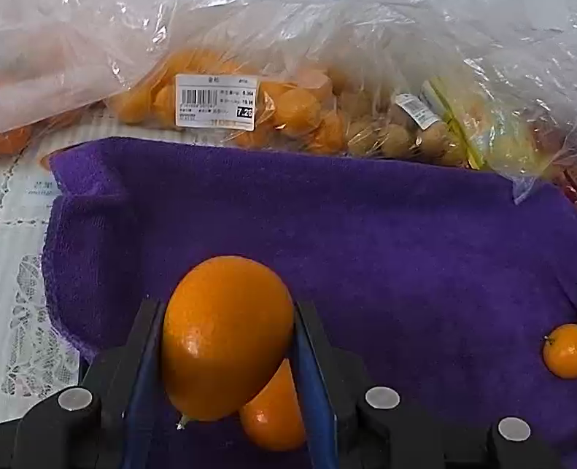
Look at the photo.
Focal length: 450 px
Looking at the purple towel at (416,247) and the orange kumquat at (222,335), the one further back is the purple towel.
In this image, the depth of the spot at (90,430) is roughly 6.9 centimeters.
The distance between the lens and the spot at (514,119) is 26.8 centimeters.
Looking through the camera, the spot at (416,364) is about 21.2 centimeters away.
